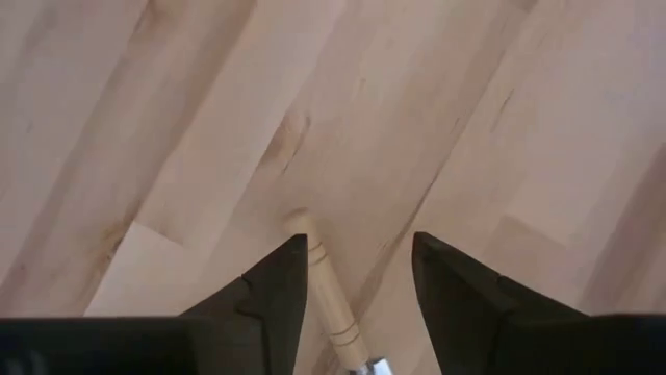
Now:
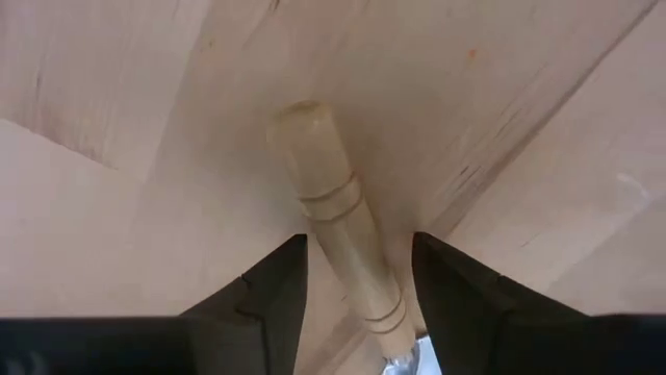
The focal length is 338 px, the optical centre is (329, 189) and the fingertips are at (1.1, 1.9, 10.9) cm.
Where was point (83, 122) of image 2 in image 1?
[182, 223]
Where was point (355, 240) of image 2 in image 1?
[328, 281]
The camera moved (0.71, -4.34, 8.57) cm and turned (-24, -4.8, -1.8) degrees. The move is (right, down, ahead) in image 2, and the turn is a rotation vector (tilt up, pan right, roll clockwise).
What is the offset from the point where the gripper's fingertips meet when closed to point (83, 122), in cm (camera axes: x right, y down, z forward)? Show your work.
Match in image 1: (182, 223)
Lens distortion: small
Without the rotation = (182, 223) rotated by (24, 4.8, 1.8) degrees = (210, 74)
Parallax in x = 210 - 83 = 127 px
Pixels from centre = 210 - 329 = -119 px
Depth = (focal length × move right - pixels from centre × move ahead) / parallax = (338 × 0.71 - (-119) × 8.57) / 127 = (239.98 - (-1019.83)) / 127 = 1259.81 / 127 = 9.9 cm
Right of the camera = (x - centre x) × depth / focal length = (83 - 329) × 9.9 / 338 = -7.2 cm
Down from the camera = (y - centre y) × depth / focal length = (122 - 189) × 9.9 / 338 = -2.0 cm
From the fingertips = (right, down, depth) - fingertips = (-7.2, -2.0, 9.9) - (1.1, 1.9, 10.9) = (-8.3, -3.9, -1.0) cm
Would the fingertips close on that exact spot? no
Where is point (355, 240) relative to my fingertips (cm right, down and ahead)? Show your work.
Match in image 1: (328, 281)
Lens distortion: small
Without the rotation = (328, 281) rotated by (24, 4.8, 1.8) degrees = (356, 137)
Parallax in y = 137 - 240 = -103 px
Pixels from centre = 137 - 189 = -52 px
Depth = (focal length × move down - pixels from centre × move ahead) / parallax = (338 × (-4.34) - (-52) × 8.57) / (-103) = (-1466.92 - (-445.64)) / (-103) = -1021.28 / (-103) = 9.9 cm
Right of the camera = (x - centre x) × depth / focal length = (355 - 329) × 9.9 / 338 = 0.8 cm
Down from the camera = (y - centre y) × depth / focal length = (240 - 189) × 9.9 / 338 = 1.5 cm
From the fingertips = (right, down, depth) - fingertips = (0.8, 1.5, 9.9) - (1.1, 1.9, 10.9) = (-0.3, -0.4, -1.0) cm
Would the fingertips close on that exact spot? yes
